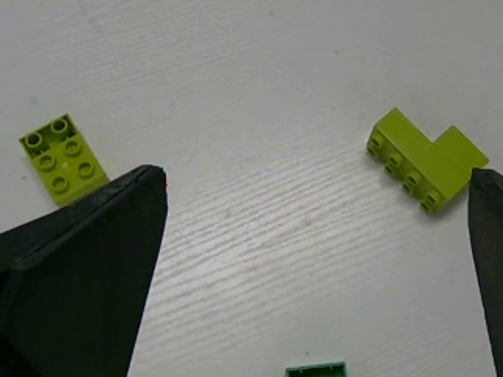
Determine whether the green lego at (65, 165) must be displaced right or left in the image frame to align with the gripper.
Right
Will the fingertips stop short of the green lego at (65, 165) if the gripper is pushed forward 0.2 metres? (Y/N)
N
